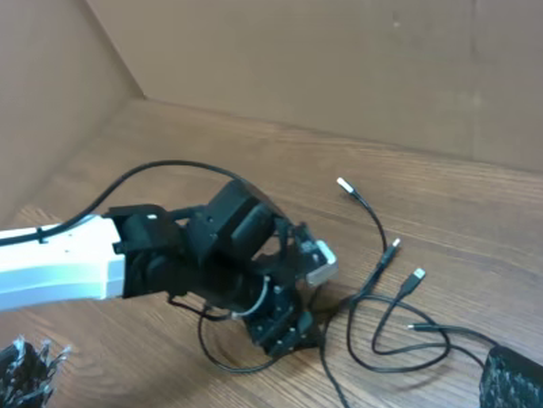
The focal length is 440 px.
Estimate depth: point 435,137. About 0.680 m.
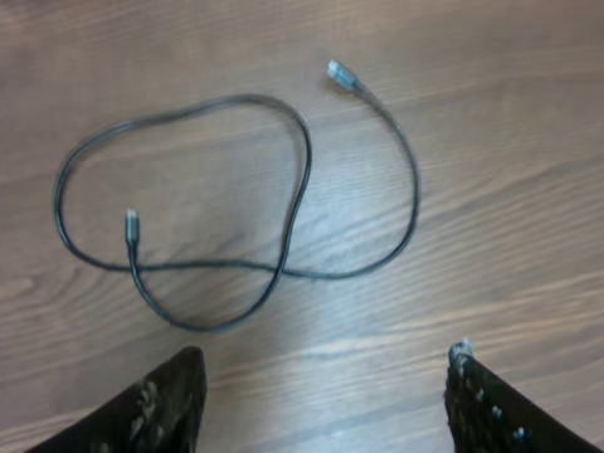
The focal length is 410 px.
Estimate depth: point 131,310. About 0.380 m.
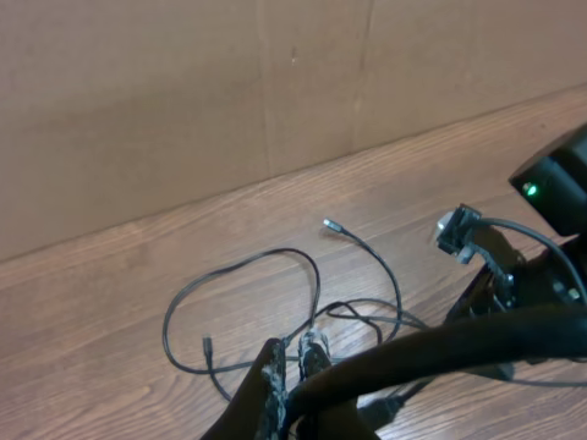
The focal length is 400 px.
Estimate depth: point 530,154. About 0.689 m.
